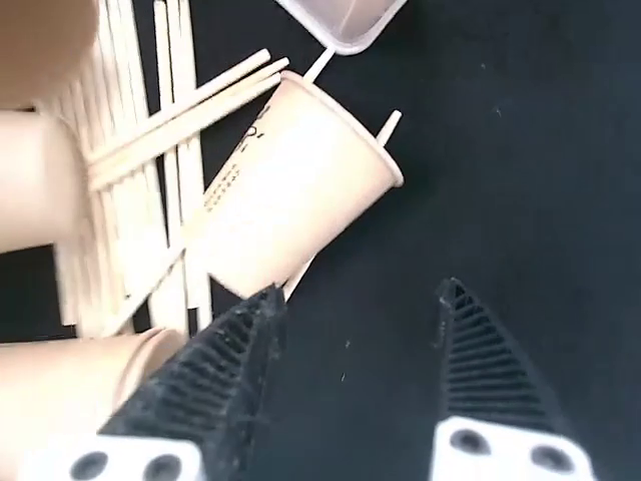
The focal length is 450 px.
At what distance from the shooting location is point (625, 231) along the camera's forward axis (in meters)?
0.28

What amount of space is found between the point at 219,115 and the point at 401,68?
4.04 inches

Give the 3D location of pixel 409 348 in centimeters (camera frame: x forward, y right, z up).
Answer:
(26.5, 5.5, -6.6)

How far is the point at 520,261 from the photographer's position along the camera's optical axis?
0.27m

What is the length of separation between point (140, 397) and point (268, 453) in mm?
191

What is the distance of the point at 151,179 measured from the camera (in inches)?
9.18

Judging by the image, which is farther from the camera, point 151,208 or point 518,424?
point 151,208

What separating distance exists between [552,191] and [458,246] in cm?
6.7

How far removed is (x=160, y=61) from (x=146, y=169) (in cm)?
5.5

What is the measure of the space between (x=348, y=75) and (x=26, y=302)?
20.6 centimetres

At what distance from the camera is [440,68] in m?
0.26

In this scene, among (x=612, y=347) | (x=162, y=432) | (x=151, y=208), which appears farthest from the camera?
(x=612, y=347)

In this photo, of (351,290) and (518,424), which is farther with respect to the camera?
(351,290)

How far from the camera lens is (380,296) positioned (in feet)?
0.85

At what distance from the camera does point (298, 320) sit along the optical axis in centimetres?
25.3

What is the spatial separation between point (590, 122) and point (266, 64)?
0.641 feet

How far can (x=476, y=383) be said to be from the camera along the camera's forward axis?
92 mm

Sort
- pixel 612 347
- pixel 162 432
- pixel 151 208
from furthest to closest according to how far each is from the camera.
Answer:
pixel 612 347 > pixel 151 208 > pixel 162 432

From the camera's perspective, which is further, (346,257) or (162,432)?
(346,257)

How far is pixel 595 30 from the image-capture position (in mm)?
271

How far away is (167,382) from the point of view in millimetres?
94

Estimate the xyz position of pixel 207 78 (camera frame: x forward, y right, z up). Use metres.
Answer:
(0.235, -0.055, 0.080)

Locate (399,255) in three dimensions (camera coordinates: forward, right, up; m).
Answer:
(0.259, 0.048, -0.012)
